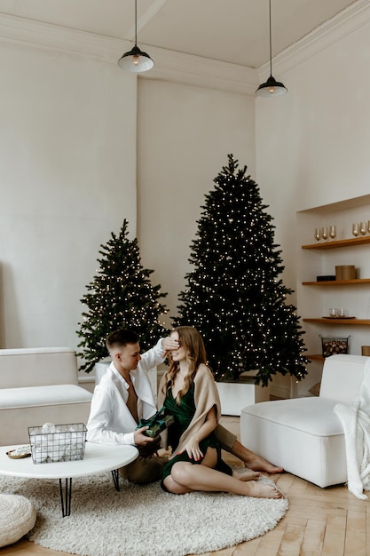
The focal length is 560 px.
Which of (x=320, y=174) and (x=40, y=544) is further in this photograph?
(x=320, y=174)

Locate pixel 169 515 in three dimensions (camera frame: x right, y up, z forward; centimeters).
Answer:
(-8, -124, 291)

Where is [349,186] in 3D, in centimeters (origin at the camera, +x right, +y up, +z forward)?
(176, 98, 594)

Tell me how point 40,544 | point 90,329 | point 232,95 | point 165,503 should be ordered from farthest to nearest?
point 232,95, point 90,329, point 165,503, point 40,544

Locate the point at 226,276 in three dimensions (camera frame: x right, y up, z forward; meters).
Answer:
(0.43, 0.01, 5.69)

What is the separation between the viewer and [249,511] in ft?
9.70

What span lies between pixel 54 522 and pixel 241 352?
2.99 meters

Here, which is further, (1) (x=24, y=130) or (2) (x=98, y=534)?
(1) (x=24, y=130)

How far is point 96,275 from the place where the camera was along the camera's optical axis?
641 centimetres

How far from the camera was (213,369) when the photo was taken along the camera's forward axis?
18.3ft

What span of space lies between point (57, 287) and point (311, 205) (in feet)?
10.1

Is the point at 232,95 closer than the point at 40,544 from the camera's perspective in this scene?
No

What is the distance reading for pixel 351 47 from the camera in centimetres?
596

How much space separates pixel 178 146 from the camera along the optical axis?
23.2 ft

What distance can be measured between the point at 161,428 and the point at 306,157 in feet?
14.4

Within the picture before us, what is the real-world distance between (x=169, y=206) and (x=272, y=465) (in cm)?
397

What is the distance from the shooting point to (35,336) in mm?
6188

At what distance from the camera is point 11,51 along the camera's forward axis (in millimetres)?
6180

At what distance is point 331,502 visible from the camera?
125 inches

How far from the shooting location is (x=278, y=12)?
19.5 feet

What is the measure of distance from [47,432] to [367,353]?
3824 millimetres

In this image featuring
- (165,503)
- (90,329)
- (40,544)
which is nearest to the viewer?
(40,544)

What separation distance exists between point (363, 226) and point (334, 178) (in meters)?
0.62
